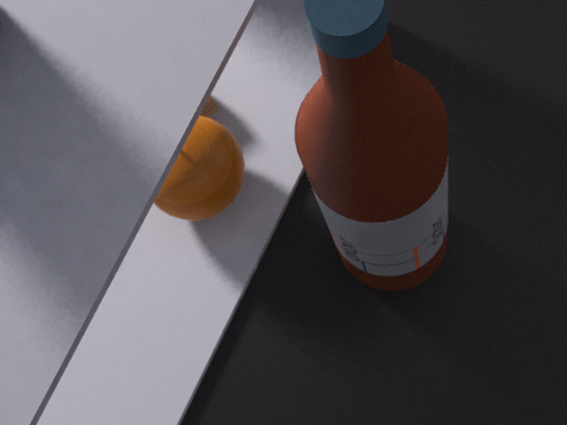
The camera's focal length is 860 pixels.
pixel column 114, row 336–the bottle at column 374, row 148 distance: 0.29m
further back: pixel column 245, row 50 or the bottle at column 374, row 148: pixel column 245, row 50
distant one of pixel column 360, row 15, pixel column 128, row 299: pixel column 128, row 299
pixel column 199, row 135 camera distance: 0.57m
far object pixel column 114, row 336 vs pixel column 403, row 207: pixel column 114, row 336
